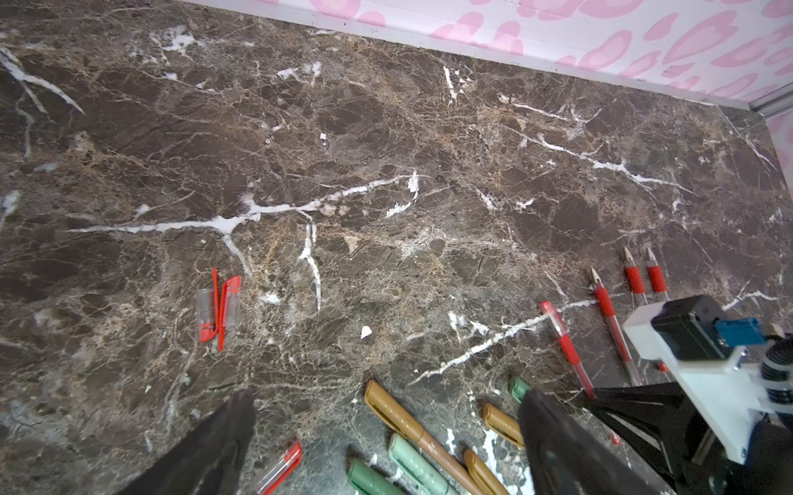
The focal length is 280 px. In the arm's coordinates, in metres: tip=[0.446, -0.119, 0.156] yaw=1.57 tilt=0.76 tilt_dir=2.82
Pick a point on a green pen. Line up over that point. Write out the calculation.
Green pen: pixel (403, 454)
Spot straight below the gripper: (338, 354)
Gap right in the image ≈ 0.052 m
Gap up in the image ≈ -0.071 m
Image right, in the arm's axes = (cos(yaw), sin(yaw)) = (cos(1.57), sin(1.57)) = (0.001, 1.000)
Image up, in the arm's axes = (-sin(yaw), cos(yaw)) = (-1.000, 0.001)
Move = gap right × image right + gap up × image up = 0.052 × (0.001, 1.000) + (-0.071) × (-1.000, 0.001) = (0.071, 0.052) m
Target = tip + move = (0.446, -0.119) + (0.071, 0.052) = (0.517, -0.067) m
Distance to move = √(0.071² + 0.052²) = 0.088 m
Lined up before the move (within 0.02 m)? 0.088 ≥ 0.02, so no
